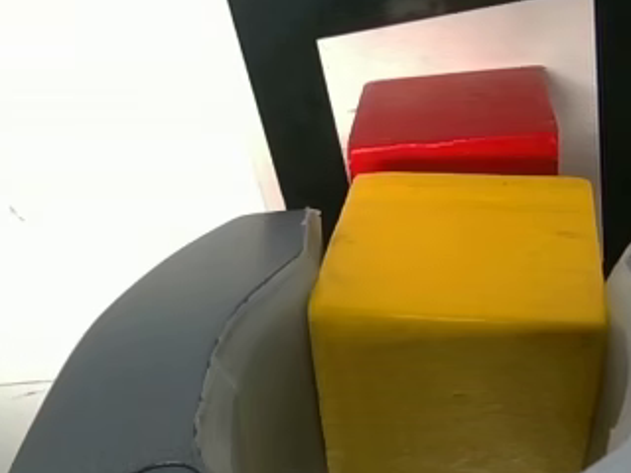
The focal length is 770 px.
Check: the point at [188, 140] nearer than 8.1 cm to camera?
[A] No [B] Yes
[A] No
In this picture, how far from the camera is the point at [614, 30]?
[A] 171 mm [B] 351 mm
[A] 171 mm
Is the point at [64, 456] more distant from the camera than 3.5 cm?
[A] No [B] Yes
[B] Yes
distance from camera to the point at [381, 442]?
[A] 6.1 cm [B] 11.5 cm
[B] 11.5 cm
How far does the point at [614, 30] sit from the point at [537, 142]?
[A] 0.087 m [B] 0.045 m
[B] 0.045 m
